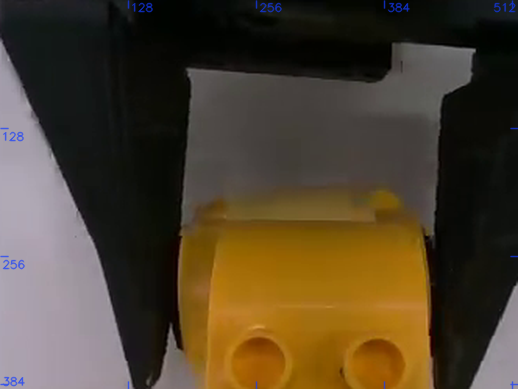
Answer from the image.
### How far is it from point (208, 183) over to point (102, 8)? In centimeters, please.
7.9 centimeters

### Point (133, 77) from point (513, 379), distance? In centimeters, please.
11.7 centimeters

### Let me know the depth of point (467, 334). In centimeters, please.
11.5 centimeters

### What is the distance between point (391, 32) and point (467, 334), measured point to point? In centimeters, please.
5.9 centimeters

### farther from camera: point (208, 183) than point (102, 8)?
yes

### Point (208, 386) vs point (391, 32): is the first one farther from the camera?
no

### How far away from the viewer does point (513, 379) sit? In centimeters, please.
14.9 centimeters

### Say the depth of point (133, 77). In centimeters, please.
10.8 centimeters

